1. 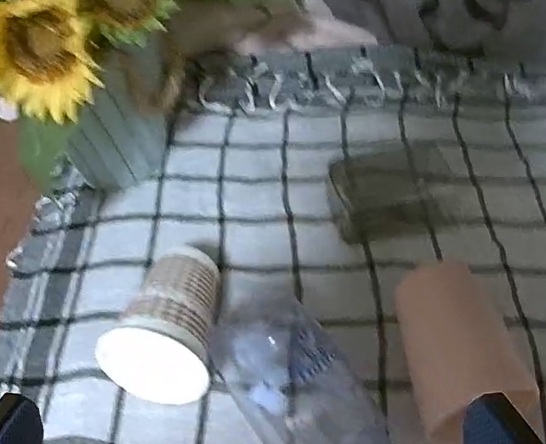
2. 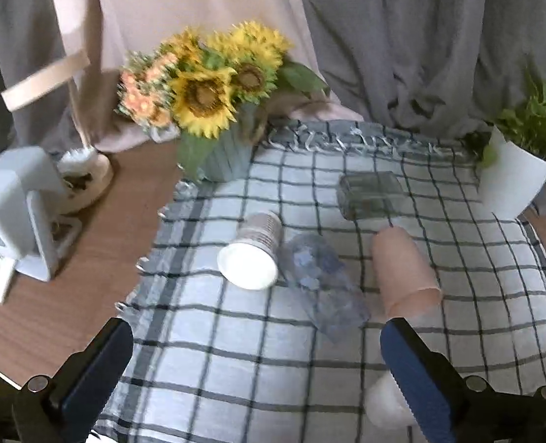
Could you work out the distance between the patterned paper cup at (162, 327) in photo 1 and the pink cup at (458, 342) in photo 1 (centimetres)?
about 17.4 cm
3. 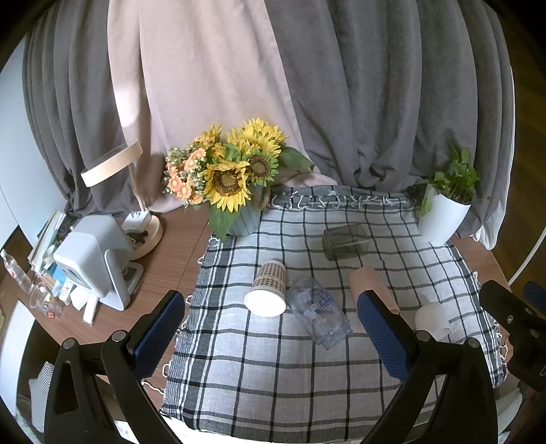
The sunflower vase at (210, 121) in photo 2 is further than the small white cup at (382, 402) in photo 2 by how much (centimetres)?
about 13.4 cm
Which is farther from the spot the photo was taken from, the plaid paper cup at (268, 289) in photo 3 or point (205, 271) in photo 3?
point (205, 271) in photo 3
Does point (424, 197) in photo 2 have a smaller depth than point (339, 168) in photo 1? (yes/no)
no
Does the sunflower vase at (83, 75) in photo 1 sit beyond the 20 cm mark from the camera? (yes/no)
yes
